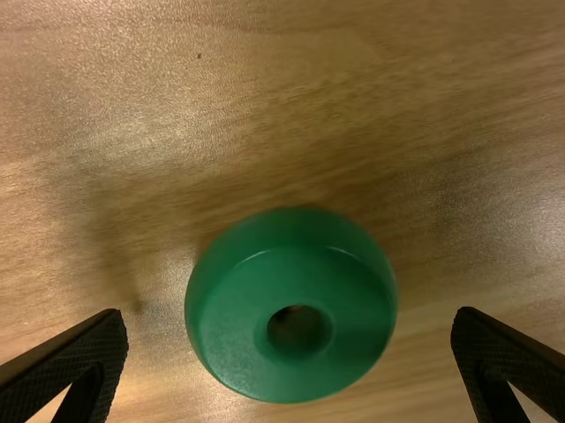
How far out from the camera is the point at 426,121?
9.2cm

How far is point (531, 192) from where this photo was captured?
0.103 m

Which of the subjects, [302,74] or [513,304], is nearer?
[302,74]

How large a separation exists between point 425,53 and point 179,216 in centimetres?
7.7

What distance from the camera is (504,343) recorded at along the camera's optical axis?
6.7cm

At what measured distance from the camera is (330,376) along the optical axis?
95mm

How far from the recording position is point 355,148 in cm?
9.2

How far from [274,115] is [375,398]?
11.0 centimetres

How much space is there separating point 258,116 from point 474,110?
0.190 ft

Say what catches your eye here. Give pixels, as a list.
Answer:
- dark green ring (290, 371)

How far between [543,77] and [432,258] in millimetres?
58

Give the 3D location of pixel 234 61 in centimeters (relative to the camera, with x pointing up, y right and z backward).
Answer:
(3.5, -1.2, -8.2)

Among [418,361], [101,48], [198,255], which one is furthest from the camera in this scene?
[418,361]

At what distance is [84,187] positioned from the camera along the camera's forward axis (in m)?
0.089

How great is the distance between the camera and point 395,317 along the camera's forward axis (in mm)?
91

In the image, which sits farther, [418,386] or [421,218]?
[418,386]

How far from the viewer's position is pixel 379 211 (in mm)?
100

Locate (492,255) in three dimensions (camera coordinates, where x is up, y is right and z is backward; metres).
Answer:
(-0.015, 0.066, -0.110)
